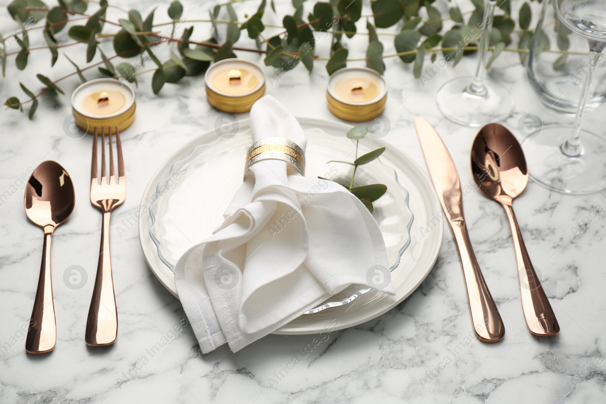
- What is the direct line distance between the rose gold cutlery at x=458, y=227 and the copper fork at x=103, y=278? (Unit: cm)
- ~28.7 cm
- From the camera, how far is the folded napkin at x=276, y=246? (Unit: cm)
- ~54.3 cm
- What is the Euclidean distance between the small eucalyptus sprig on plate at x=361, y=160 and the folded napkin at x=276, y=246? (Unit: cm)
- ~11.4 cm
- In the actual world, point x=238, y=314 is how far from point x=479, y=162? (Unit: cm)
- ~26.8 cm
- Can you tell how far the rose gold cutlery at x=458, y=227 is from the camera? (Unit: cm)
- ~60.1 cm
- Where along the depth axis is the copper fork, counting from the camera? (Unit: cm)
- ~56.7 cm
